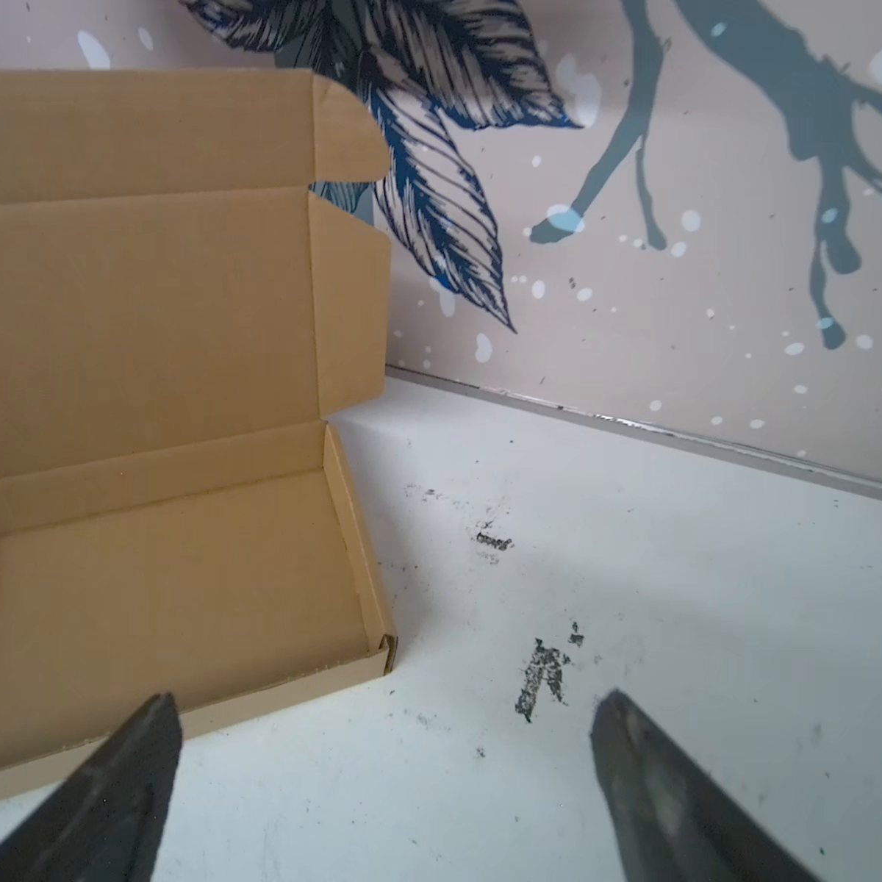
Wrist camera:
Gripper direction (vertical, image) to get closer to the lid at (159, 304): up.
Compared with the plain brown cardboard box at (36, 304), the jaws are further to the right in the image.
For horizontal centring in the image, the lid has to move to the right.
